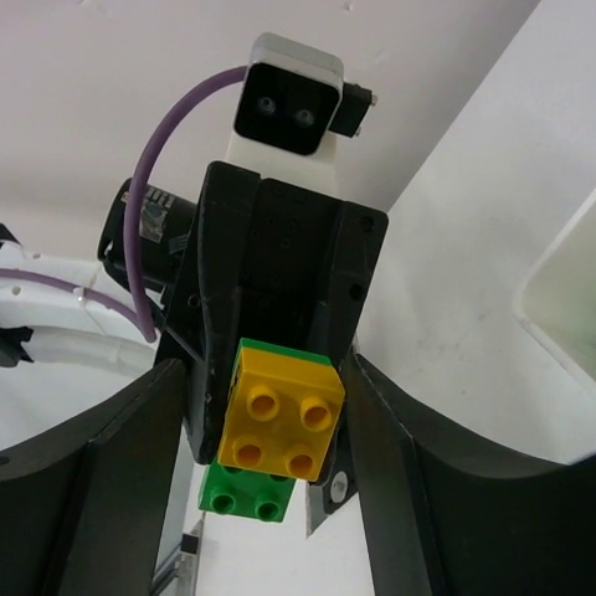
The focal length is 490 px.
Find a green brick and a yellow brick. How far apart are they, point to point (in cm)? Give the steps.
Green brick: pixel (231, 491), depth ≈ 16.2 cm
Yellow brick: pixel (286, 397), depth ≈ 14.3 cm
Gap across the image ≈ 3.9 cm
Depth gap = 16.2 - 14.3 = 1.9 cm
Distance = √(gap across the image² + depth gap²) = √(3.9² + 1.9²) = 4.3 cm
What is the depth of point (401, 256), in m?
0.568
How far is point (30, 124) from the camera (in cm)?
64.3
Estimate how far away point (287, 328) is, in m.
0.233
